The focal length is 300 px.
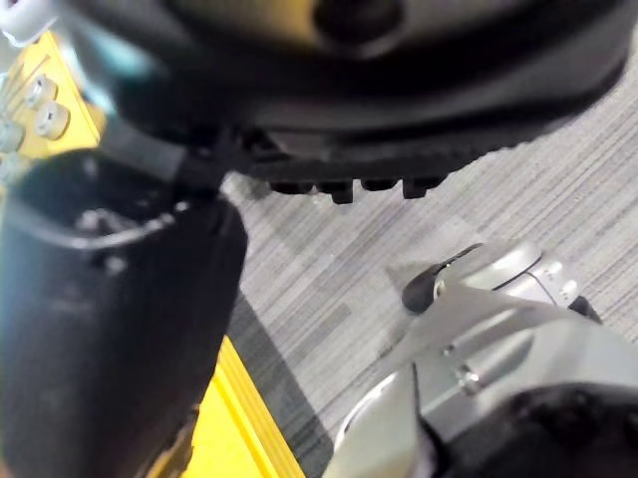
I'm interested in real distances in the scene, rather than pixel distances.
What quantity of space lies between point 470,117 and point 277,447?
1.833 feet

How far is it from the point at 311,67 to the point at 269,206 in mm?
707

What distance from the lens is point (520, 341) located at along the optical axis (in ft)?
0.360

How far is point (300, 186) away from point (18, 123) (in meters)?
1.045

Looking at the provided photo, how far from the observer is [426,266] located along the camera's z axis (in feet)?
1.952

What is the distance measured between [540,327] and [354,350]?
1.789 feet

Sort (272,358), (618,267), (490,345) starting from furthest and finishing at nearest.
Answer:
1. (272,358)
2. (618,267)
3. (490,345)

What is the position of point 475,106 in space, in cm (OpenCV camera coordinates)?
(2.4, -2.3, 4.9)

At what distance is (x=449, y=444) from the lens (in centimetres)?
8.5

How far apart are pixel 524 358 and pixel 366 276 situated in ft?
1.746

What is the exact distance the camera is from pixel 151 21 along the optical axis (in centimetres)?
3.8

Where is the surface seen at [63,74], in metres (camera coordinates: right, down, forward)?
(-0.640, -0.414, 0.716)

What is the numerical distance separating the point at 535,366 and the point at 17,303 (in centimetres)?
12.6

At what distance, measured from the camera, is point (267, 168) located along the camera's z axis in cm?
6.1

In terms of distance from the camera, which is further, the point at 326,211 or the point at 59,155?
the point at 326,211

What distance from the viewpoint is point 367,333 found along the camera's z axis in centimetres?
62.1

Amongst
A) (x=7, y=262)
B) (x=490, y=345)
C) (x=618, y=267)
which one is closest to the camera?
(x=7, y=262)

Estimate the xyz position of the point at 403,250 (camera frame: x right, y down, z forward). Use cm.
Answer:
(15.6, 1.3, 61.4)

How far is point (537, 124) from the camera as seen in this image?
5.6 centimetres

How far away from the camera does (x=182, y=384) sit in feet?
0.190

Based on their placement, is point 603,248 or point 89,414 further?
point 603,248

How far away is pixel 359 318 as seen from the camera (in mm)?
630

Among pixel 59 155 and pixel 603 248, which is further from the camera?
pixel 603 248
